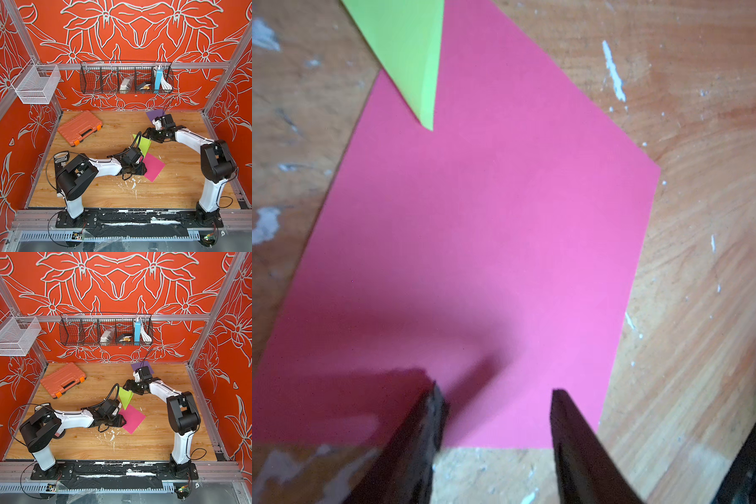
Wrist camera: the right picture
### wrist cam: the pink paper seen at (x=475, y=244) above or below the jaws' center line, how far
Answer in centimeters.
Up: 4.3 centimeters

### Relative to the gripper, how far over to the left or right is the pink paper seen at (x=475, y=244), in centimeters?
Left: 0.4 centimeters

